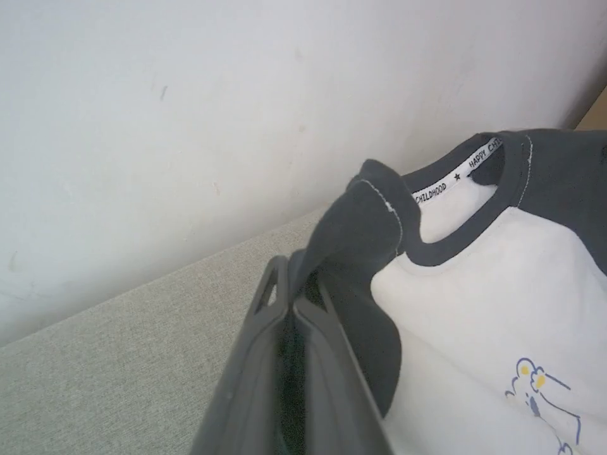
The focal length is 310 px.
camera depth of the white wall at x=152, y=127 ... 11.5 in
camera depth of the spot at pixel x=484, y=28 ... 15.9 in
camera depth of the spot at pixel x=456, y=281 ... 9.4 in
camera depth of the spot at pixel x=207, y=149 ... 13.3 in
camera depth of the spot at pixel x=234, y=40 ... 10.6 in
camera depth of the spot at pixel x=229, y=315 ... 10.3 in
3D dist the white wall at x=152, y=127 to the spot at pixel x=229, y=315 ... 7.5 in
